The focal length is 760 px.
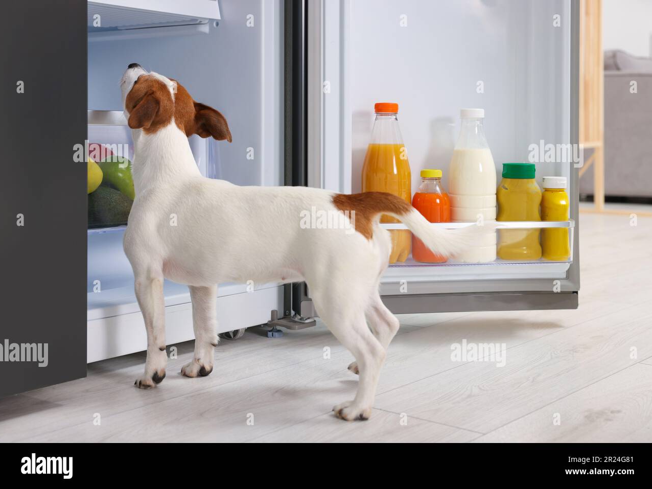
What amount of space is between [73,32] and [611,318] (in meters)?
1.43

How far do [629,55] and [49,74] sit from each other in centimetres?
514

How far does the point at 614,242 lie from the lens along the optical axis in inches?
126

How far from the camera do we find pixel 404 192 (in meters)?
1.64

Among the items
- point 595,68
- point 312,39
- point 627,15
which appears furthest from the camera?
point 627,15

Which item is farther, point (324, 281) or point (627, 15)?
point (627, 15)

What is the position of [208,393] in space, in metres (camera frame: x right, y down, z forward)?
(-0.20, 0.26, 1.32)

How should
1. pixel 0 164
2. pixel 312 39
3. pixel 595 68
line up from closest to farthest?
pixel 0 164 → pixel 312 39 → pixel 595 68

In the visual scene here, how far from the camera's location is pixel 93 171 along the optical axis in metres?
1.50

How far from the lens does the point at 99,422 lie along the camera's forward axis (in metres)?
1.18

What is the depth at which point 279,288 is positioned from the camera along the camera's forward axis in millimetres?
1693

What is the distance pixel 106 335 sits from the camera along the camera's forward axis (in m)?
1.39

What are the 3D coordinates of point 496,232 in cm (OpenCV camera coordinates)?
(39, -3, 174)

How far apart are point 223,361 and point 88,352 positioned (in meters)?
0.28

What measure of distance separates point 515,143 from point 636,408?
74cm

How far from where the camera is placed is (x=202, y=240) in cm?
123

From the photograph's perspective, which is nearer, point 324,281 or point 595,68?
point 324,281

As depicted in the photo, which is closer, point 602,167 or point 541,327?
point 541,327

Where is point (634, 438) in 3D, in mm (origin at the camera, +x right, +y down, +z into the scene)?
(445, 280, 1101)

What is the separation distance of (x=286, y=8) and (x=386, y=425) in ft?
3.00

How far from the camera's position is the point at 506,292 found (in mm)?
1707

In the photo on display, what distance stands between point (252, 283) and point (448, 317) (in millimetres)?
773

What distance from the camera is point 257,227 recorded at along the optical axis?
3.93 ft
